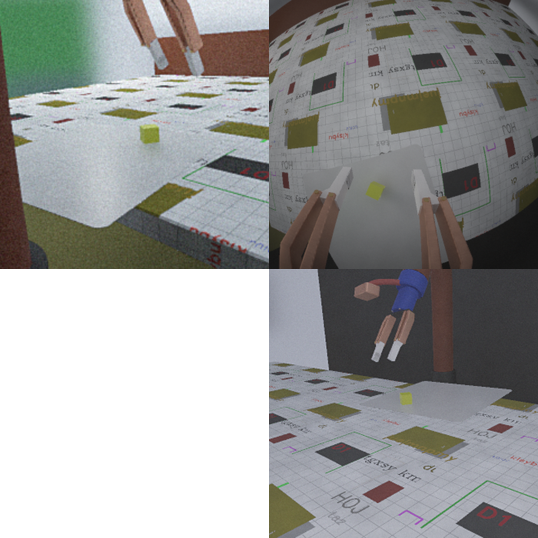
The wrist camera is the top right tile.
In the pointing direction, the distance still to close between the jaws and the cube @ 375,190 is 0.054 m.
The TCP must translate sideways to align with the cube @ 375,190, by 0.018 m left.
